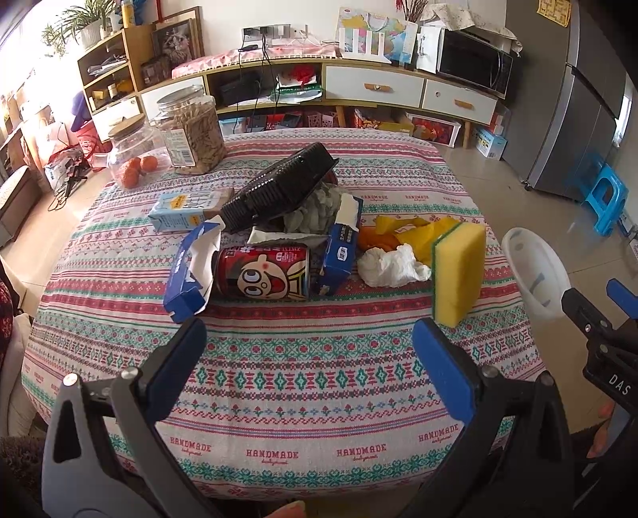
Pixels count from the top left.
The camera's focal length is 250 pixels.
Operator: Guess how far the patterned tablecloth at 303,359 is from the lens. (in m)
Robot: 0.202 metres
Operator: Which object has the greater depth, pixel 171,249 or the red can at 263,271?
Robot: pixel 171,249
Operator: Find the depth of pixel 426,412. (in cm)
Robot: 16.0 centimetres
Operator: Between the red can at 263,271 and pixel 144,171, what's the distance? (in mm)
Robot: 387 millimetres
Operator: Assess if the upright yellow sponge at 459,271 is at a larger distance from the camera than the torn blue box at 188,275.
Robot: no
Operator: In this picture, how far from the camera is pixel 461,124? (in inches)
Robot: 41.8 inches
